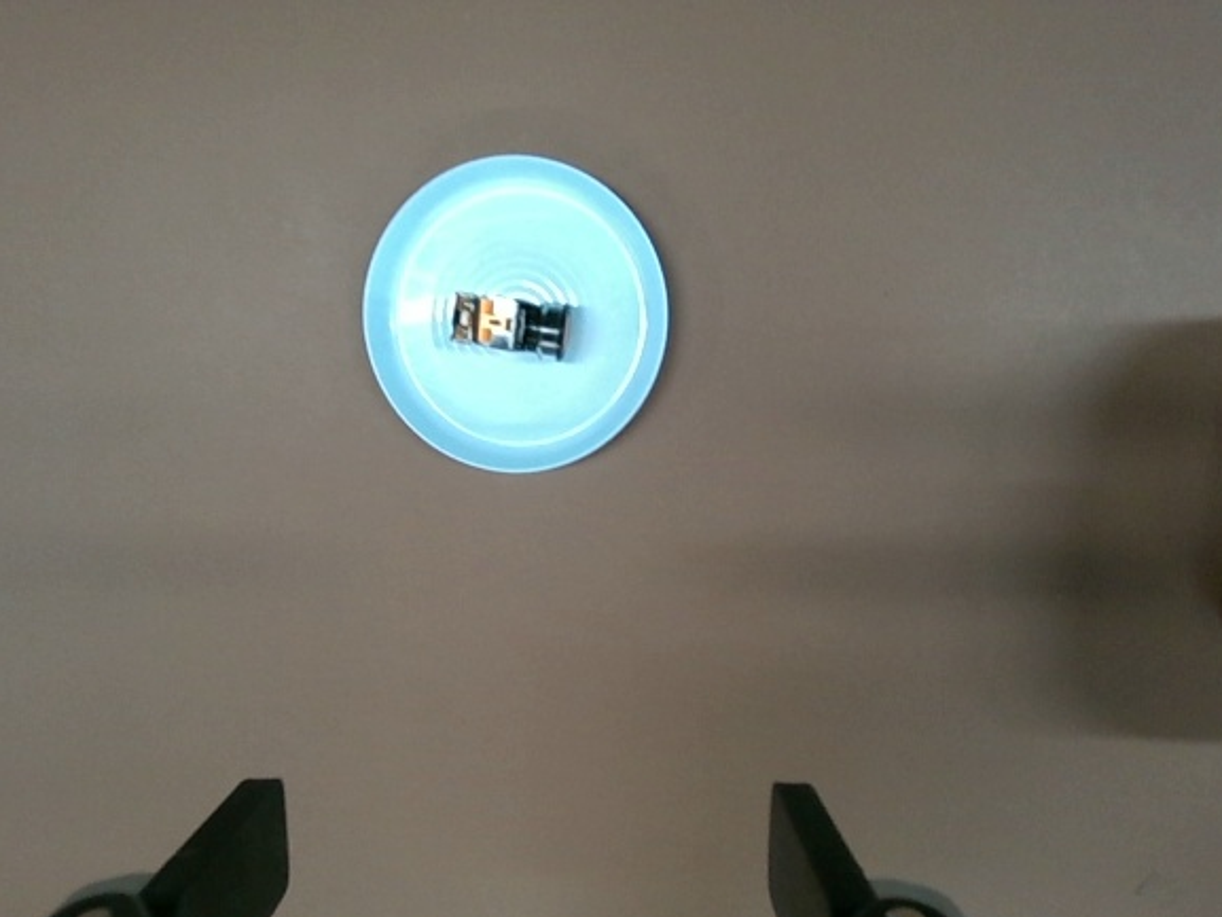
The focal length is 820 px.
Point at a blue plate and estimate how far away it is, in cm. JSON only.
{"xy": [524, 227], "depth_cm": 48.9}
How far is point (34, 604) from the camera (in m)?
0.589
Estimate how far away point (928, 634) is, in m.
0.517
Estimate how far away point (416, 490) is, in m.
0.538
